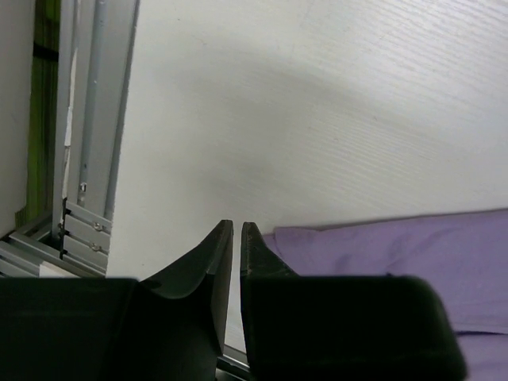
[request] Trimming one side off the image so that the metal rail at <75, 159> stays in, which side goes, the left or right?
[reply] right
[request] If the goal is to get the purple shirt at <397, 245> nearer the photo's vertical midline, should I tap its left or right side?
[reply] right
[request] Which way should the gripper move sideways to back away from the metal rail at <75, 159>, right or left, from the camera's view?
[reply] right
[request] In the picture, is moving to the purple shirt at <397, 245> from the centre a move towards or away from the left edge?
[reply] away from
